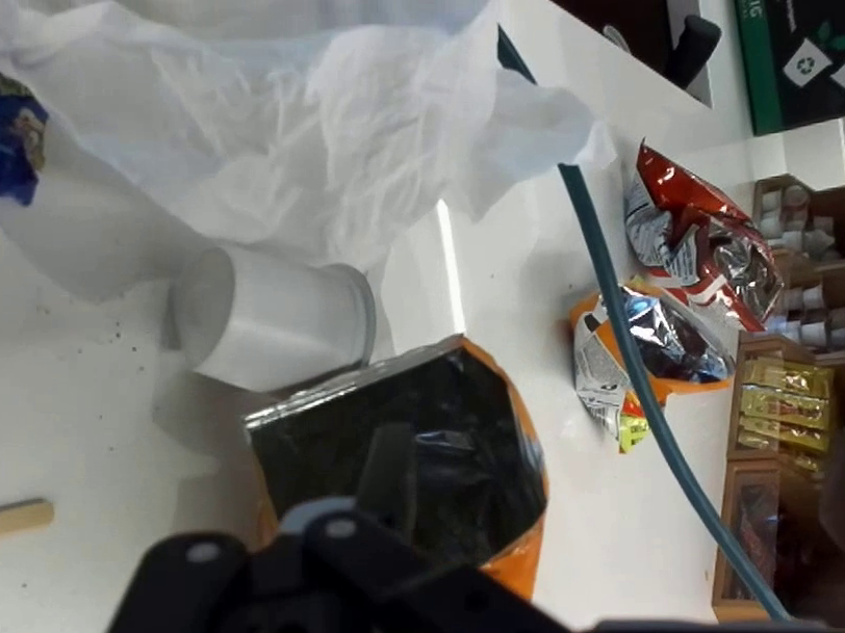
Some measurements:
estimated width of the white cup @ (275, 318) - 0.04 meters
the white cup @ (275, 318) size along longest axis - 0.06 meters
distance camera to the white cup @ (275, 318) - 0.21 meters
